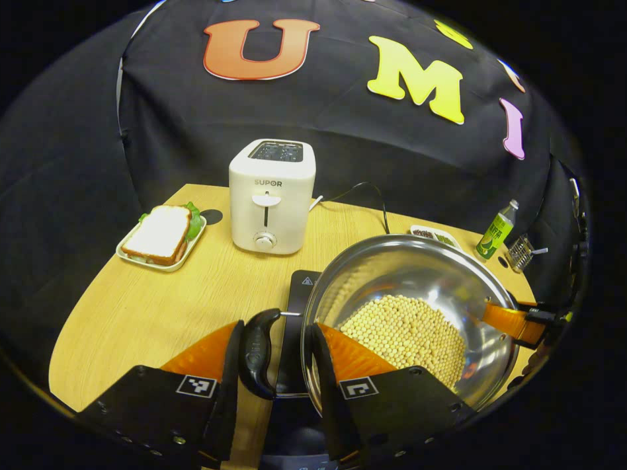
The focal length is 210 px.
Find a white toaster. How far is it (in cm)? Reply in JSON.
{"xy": [273, 167], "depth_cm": 25.3}
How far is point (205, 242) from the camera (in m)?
0.34
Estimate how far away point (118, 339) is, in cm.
18.3
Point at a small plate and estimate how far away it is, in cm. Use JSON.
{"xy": [434, 233], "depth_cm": 44.0}
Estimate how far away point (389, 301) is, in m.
0.23
